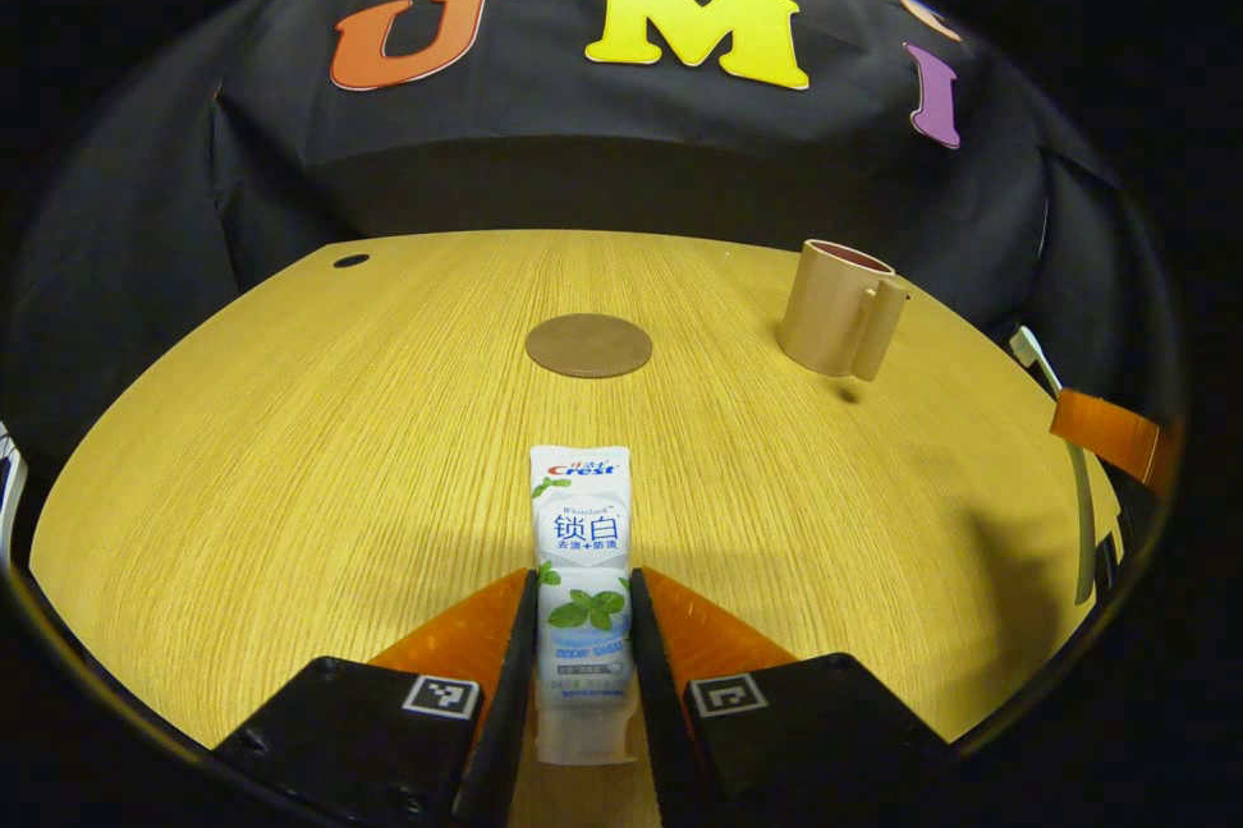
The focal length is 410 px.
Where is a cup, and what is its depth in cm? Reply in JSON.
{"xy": [844, 306], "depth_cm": 22.8}
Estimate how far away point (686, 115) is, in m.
0.419
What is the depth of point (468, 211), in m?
0.531
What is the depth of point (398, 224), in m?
0.535
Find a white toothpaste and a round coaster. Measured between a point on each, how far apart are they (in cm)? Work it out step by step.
White toothpaste: pixel (577, 475), depth ≈ 14.2 cm
Round coaster: pixel (577, 344), depth ≈ 29.3 cm
Offset in the image plane ≈ 8.1 cm
Depth offset = 29.3 - 14.2 = 15.1 cm
Distance = √(offset in the image plane² + depth offset²) = √(8.1² + 15.1²) = 17.1 cm
